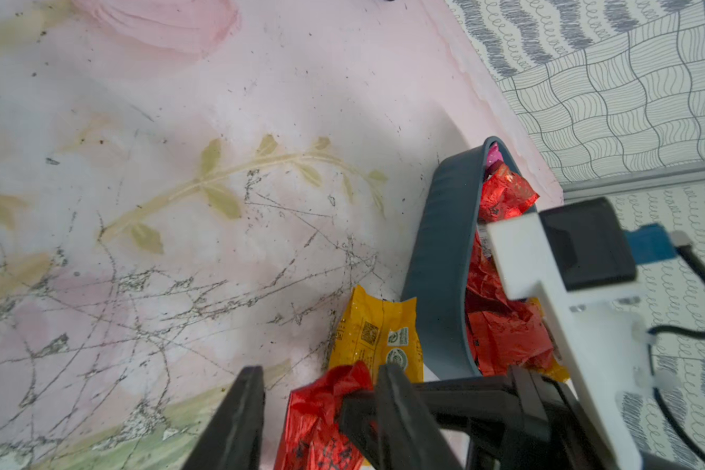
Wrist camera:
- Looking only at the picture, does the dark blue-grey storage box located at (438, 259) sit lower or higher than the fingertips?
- higher
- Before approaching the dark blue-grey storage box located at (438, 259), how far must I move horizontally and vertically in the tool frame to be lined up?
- right by 4.1 inches and down by 4.3 inches
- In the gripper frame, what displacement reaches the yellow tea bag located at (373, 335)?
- right by 1.5 inches, down by 4.5 inches and forward by 4.6 inches
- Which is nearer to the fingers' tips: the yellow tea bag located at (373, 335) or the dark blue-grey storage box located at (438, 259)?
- the yellow tea bag
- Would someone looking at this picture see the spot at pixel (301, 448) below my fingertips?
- yes
